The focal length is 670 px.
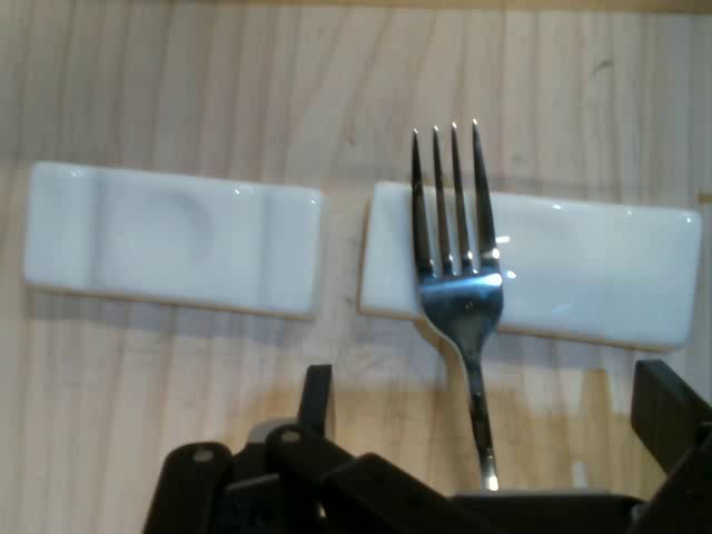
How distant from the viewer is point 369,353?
0.233 meters

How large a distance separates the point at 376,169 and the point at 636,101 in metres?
0.093

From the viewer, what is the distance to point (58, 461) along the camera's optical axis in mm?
239

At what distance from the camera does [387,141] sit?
0.798 feet

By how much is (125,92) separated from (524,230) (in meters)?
0.157

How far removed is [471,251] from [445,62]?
3.08 inches

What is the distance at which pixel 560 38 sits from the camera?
0.243m

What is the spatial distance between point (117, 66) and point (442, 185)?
0.452ft

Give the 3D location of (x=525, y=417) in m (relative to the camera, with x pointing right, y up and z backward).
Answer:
(0.056, -0.050, -0.224)

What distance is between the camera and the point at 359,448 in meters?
0.228

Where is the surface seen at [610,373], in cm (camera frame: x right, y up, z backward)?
(8.3, -3.5, -22.3)

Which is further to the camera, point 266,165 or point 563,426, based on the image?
point 266,165

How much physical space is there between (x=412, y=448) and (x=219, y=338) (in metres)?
0.077

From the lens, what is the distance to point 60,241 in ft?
0.764

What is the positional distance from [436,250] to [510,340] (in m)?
0.042

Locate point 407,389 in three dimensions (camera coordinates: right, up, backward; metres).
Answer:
(0.017, -0.042, -0.230)

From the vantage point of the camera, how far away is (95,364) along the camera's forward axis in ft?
0.796

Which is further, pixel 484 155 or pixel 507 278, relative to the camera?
pixel 484 155

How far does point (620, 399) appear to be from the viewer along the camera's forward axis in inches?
8.75

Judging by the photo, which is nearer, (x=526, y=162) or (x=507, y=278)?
(x=507, y=278)

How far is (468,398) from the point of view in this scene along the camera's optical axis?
213mm
